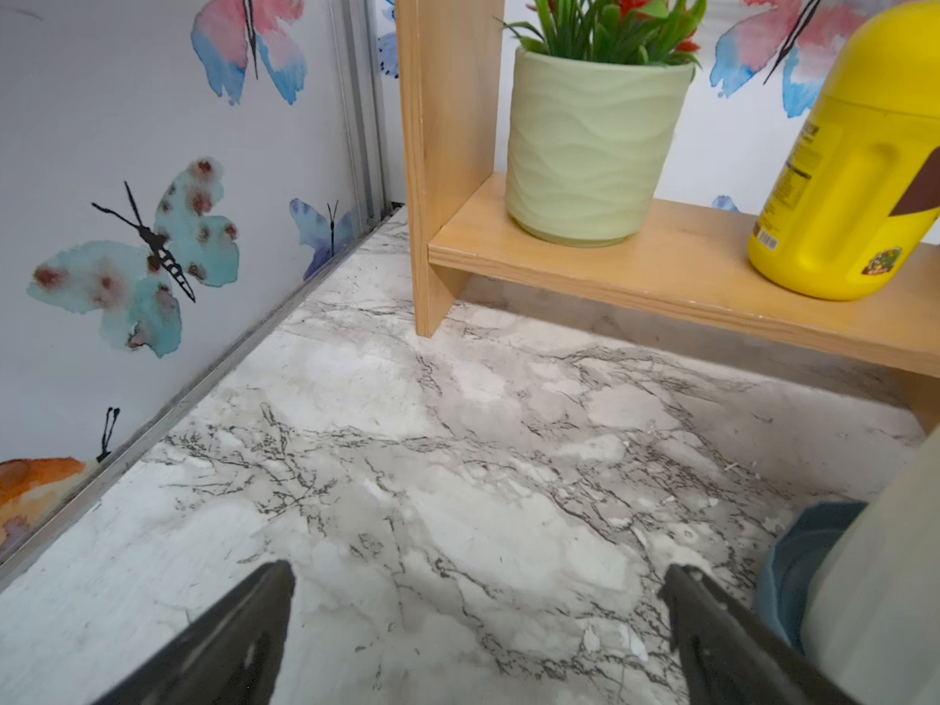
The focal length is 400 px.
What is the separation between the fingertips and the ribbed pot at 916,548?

12.7 centimeters

